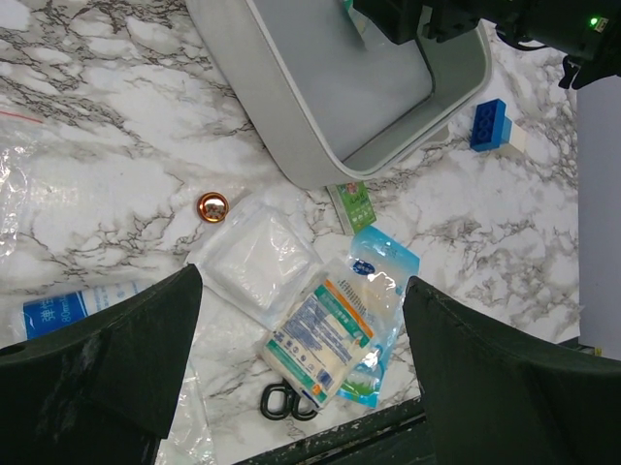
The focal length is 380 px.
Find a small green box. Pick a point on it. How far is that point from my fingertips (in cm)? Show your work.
Where the fingertips would meet: pixel (296, 285), depth: about 14.9 cm
Small green box: pixel (350, 198), depth: about 38.4 cm
Ahead = object depth - fingertip depth = 38.4 - 14.9 = 23.5 cm
Right of the fingertips: about 4.4 cm
Down from the fingertips: about -5.8 cm
Distance = sqrt(ahead^2 + right^2 + down^2) = sqrt(23.5^2 + 4.4^2 + (-5.8)^2) = 24.6 cm
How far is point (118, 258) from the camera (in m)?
0.287
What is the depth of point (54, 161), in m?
0.265
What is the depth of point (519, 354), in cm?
7.2
